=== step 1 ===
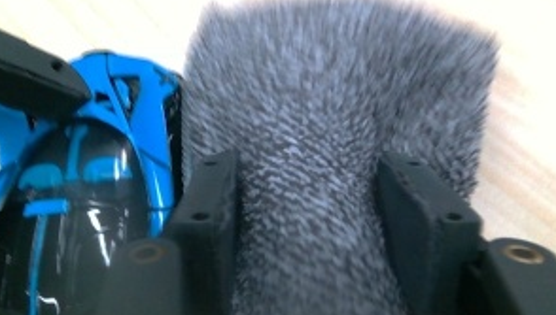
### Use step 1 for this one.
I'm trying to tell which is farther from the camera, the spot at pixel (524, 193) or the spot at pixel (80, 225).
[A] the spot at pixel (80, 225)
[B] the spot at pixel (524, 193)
B

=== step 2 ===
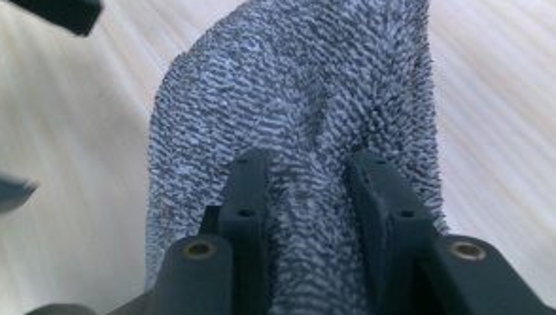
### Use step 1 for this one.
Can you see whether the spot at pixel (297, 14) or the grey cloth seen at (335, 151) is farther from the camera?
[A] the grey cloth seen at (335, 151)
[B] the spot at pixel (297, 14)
B

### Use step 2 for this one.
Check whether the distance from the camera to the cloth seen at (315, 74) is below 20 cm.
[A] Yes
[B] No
A

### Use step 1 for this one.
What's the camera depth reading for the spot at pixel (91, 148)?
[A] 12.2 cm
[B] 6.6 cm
A

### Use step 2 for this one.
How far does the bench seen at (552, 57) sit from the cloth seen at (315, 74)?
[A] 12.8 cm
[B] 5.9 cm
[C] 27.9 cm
A

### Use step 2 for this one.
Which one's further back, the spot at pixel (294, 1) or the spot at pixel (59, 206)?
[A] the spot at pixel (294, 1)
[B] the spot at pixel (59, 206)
B

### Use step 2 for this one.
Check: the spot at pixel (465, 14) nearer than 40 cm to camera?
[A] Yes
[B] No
A

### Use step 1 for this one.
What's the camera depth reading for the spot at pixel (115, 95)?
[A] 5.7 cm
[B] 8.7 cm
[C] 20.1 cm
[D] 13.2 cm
D

